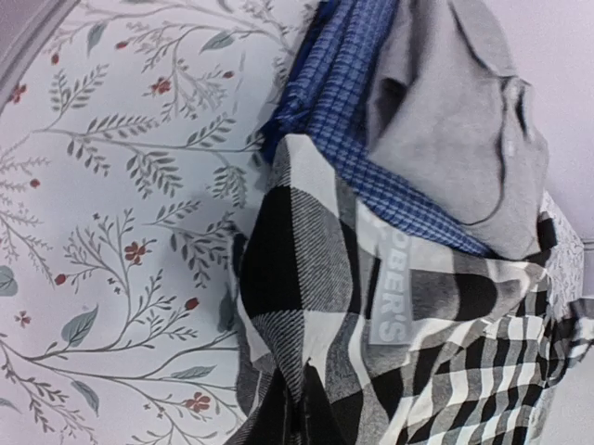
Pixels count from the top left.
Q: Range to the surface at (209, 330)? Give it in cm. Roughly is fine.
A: 19 centimeters from the camera.
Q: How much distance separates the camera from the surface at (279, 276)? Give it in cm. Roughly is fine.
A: Around 10 centimeters.
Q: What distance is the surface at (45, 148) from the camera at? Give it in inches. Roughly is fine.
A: Roughly 6 inches from the viewpoint.
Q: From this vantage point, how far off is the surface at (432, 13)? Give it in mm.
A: The surface at (432, 13) sits about 169 millimeters away.
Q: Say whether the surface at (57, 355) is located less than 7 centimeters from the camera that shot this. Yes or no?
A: No.
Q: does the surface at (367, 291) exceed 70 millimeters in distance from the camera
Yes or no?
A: Yes.
